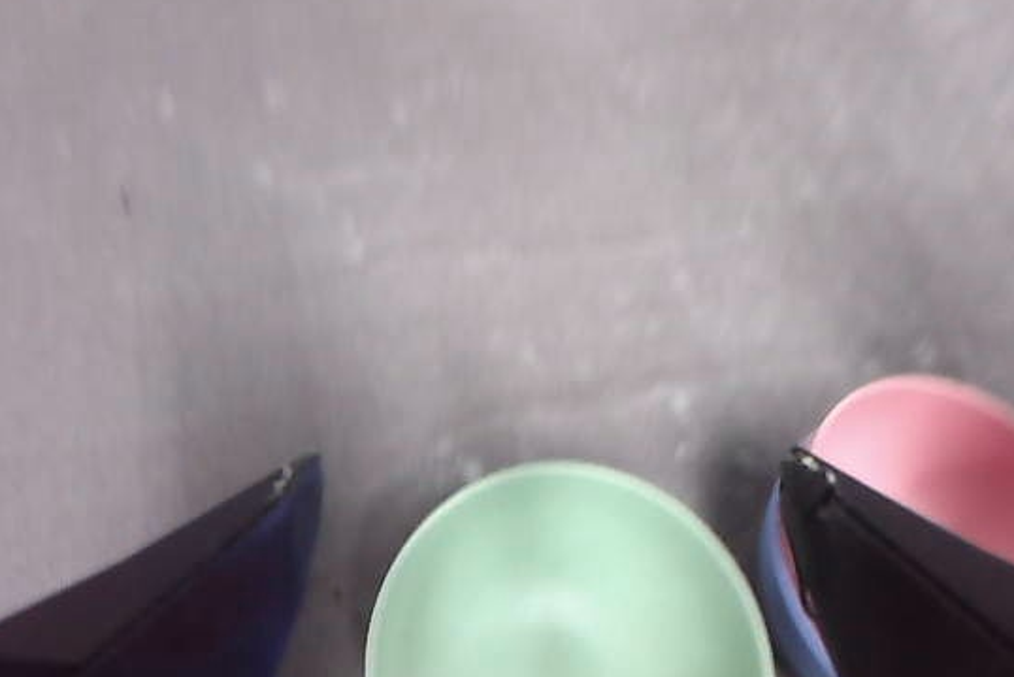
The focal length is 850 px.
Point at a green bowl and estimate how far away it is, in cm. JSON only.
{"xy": [562, 615], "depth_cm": 38.3}
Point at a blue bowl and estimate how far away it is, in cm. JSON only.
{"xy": [796, 636], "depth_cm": 35.3}
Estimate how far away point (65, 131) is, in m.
0.532
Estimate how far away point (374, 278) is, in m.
0.501
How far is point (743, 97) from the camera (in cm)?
67.8
